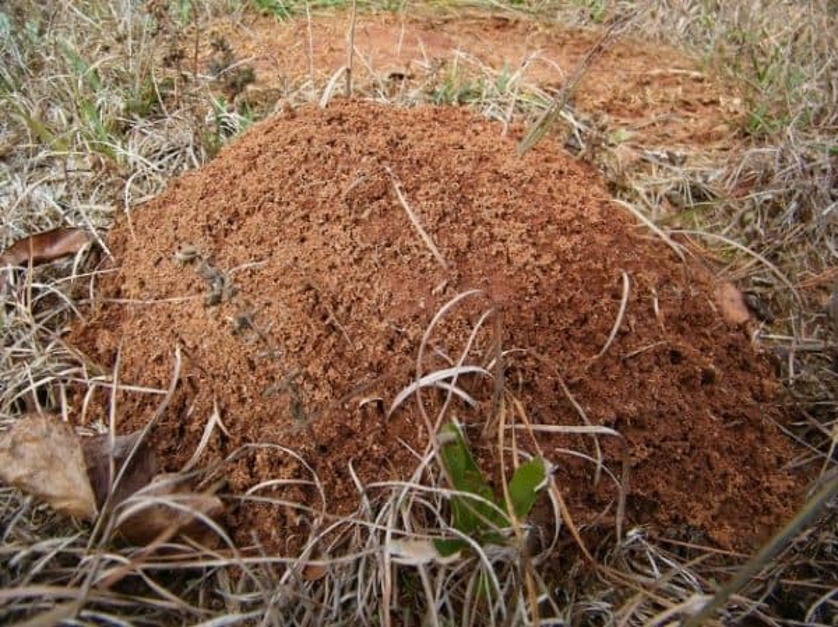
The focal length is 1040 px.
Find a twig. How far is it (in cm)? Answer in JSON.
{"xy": [564, 94], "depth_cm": 64.5}
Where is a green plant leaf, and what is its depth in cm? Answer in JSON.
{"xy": [468, 485], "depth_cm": 49.9}
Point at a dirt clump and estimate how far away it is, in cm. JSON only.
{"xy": [368, 298], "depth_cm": 54.1}
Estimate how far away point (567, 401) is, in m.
0.537
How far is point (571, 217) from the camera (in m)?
0.588
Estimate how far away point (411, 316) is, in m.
0.538
